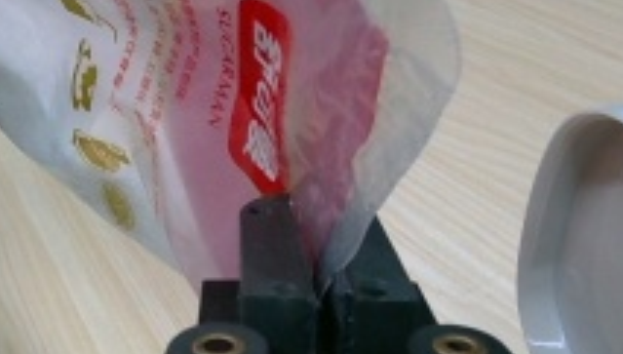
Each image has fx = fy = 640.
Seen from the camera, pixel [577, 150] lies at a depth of 0.13 m.
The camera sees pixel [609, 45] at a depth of 0.46 m.
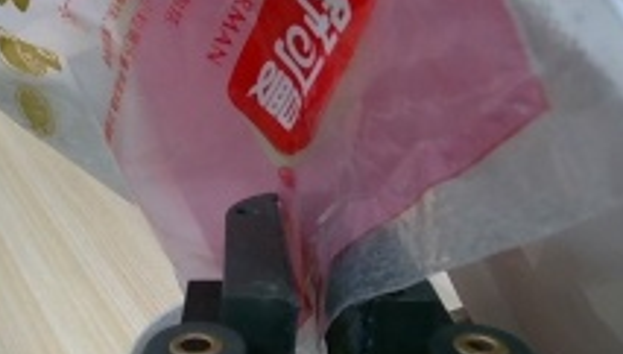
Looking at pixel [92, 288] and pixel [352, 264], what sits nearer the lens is pixel [352, 264].
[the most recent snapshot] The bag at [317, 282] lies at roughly 0.09 m from the camera.
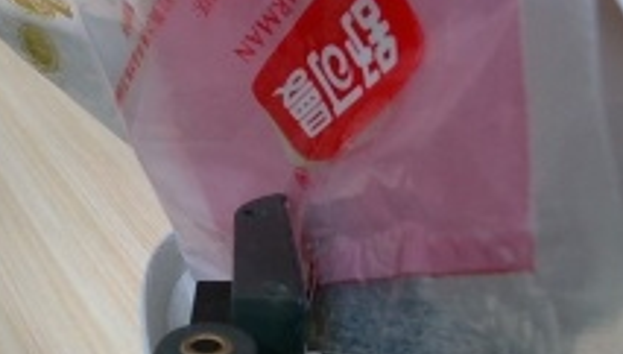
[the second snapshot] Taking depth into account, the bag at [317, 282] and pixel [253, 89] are 0.03 m apart.
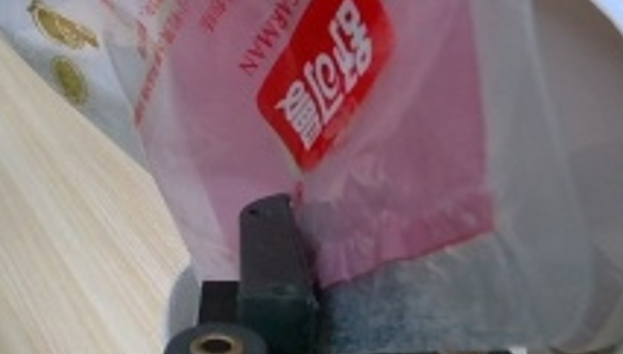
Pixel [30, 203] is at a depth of 0.36 m.
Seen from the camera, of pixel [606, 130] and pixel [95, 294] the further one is pixel [95, 294].
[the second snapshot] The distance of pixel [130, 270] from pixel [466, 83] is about 0.27 m.
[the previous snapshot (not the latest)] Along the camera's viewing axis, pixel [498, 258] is 0.06 m out.
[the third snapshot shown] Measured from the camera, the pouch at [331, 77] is 0.08 m away.
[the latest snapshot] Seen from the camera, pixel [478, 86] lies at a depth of 0.06 m.
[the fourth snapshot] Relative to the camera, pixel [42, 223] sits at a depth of 0.35 m.
